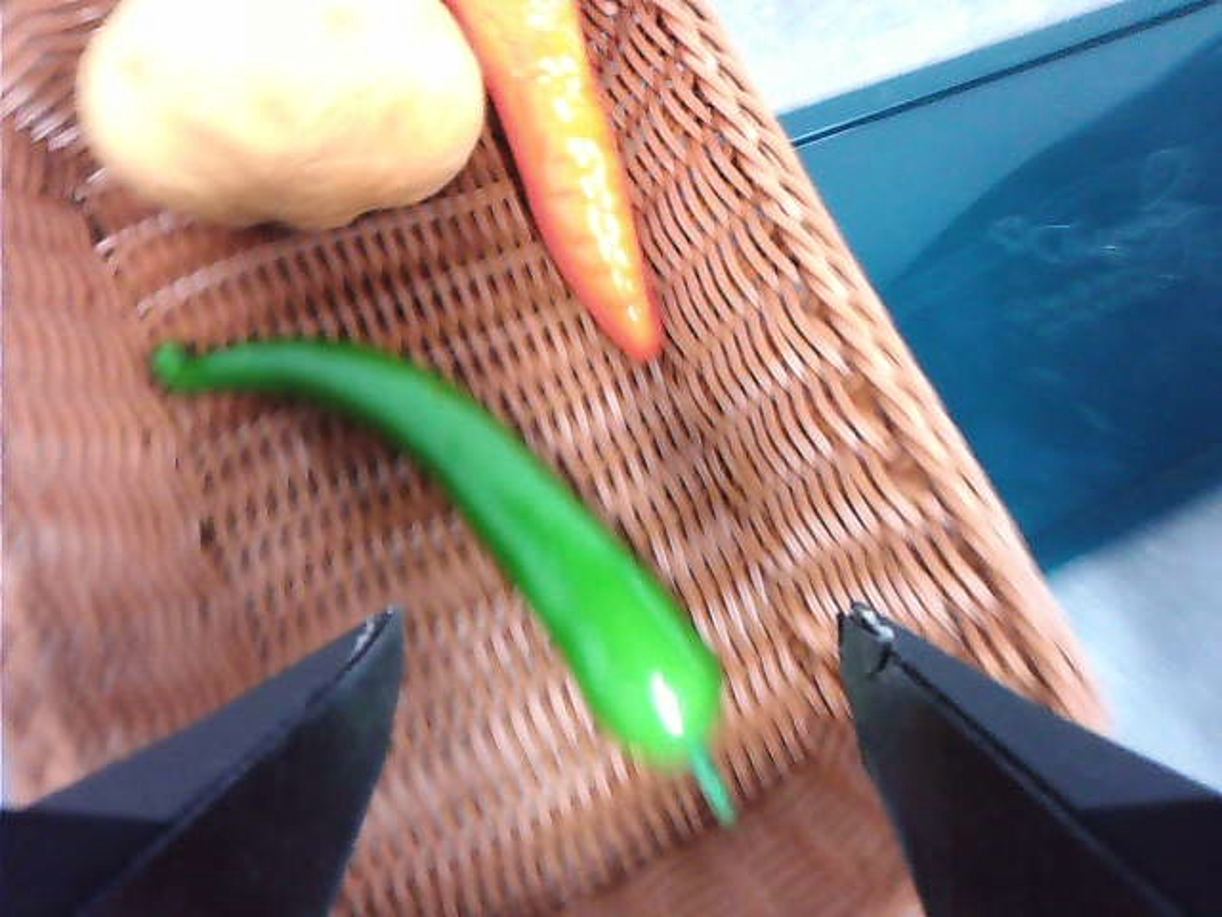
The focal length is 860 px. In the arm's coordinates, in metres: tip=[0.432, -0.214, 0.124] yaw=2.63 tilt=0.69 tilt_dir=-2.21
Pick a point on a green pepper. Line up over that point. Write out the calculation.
Green pepper: at (514, 507)
Spot straight below the gripper: (594, 674)
Gap right in the image: about -0.019 m
Gap up in the image: about 0.038 m
Image right, in the arm's axes = (cos(yaw), sin(yaw)) = (cos(2.63), sin(2.63)) = (-0.872, 0.490)
Image up, in the arm's axes = (-sin(yaw), cos(yaw)) = (-0.490, -0.872)
Move = gap right * image right + gap up * image up = -0.019 * (-0.872, 0.490) + 0.038 * (-0.490, -0.872) = (-0.002, -0.042) m
Goal = tip + move = (0.432, -0.214) + (-0.002, -0.042) = (0.430, -0.256) m
Length of the move = sqrt((-0.002)^2 + (-0.042)^2) = 0.042 m
Already lined up (within 0.02 m)? 0.042 >= 0.02, so no
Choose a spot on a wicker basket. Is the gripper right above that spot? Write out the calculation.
Wicker basket: at (800, 440)
Spot straight below the gripper: (594, 674)
Gap right in the image: about 0.052 m
Gap up in the image: about 0.058 m
Image right, in the arm's axes = (cos(yaw), sin(yaw)) = (cos(2.63), sin(2.63)) = (-0.872, 0.490)
Image up, in the arm's axes = (-sin(yaw), cos(yaw)) = (-0.490, -0.872)
Move = gap right * image right + gap up * image up = 0.052 * (-0.872, 0.490) + 0.058 * (-0.490, -0.872) = (-0.074, -0.025) m
Goal = tip + move = (0.432, -0.214) + (-0.074, -0.025) = (0.358, -0.239) m
Length of the move = sqrt((-0.074)^2 + (-0.025)^2) = 0.078 m
Lined up (within 0.02 m)? 0.078 >= 0.02, so no
